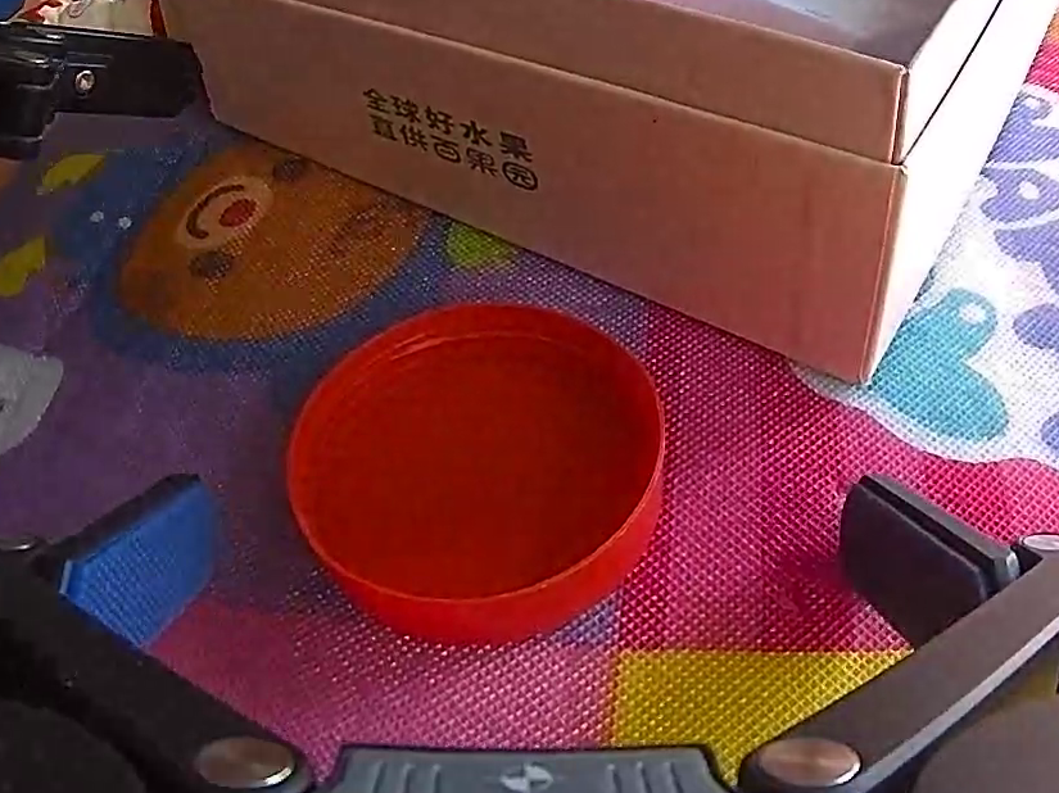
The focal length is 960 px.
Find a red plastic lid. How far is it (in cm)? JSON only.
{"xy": [475, 471], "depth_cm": 16.4}
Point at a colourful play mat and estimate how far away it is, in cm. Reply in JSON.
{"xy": [772, 619], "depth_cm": 14.3}
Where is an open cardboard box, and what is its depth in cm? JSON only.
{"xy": [643, 144], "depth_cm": 17.5}
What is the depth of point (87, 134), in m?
0.285
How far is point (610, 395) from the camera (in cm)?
17.1
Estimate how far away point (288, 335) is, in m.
0.206
